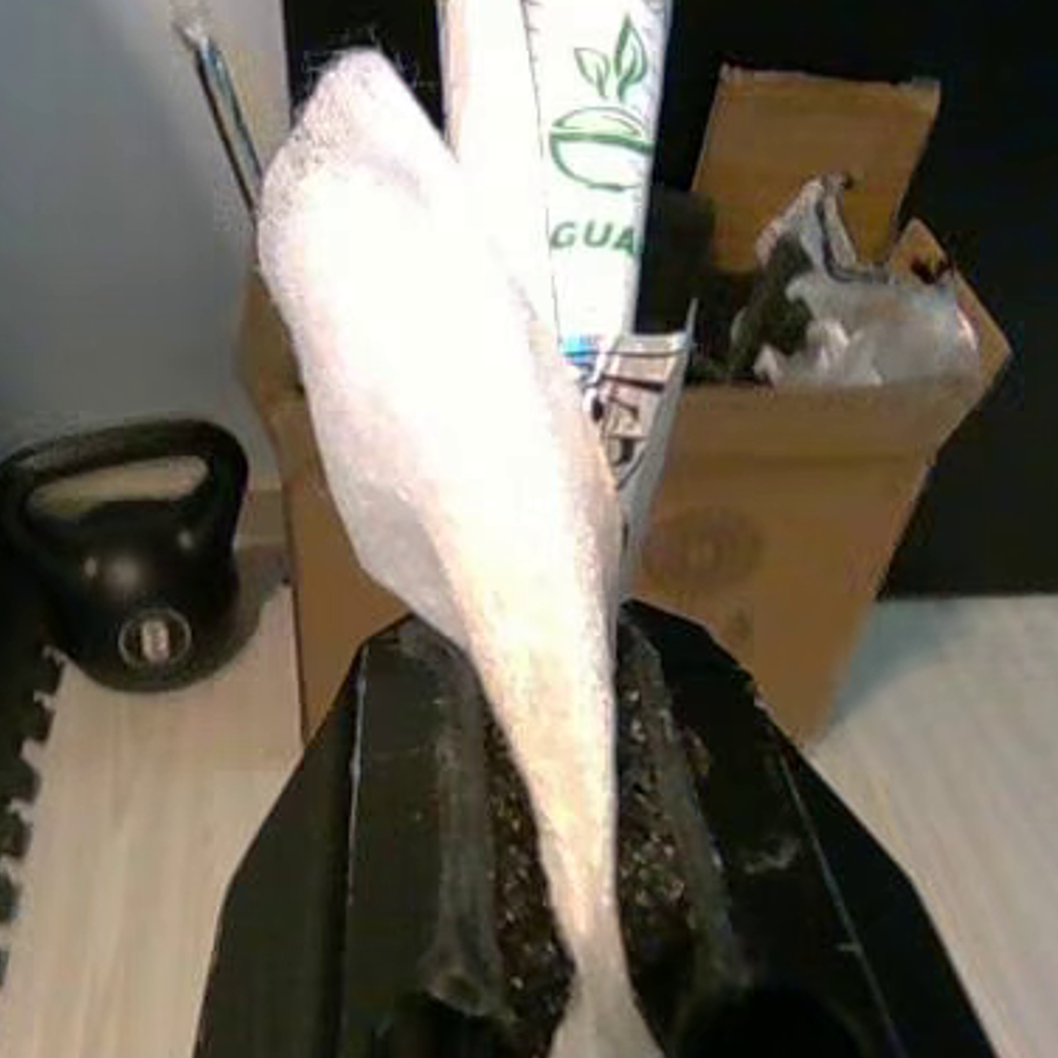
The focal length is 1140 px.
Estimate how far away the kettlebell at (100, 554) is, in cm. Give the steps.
Actual size ≈ 17.3 cm
Opposite edges: (12, 554), (232, 554)
Size in the image = 232 - 12 = 220 px
Distance = focal length × actual size / size in the image = 1140 × 17.3 / 220 = 89.6 cm
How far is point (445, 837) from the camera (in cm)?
6.4
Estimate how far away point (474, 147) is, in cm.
9.8
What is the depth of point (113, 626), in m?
0.912
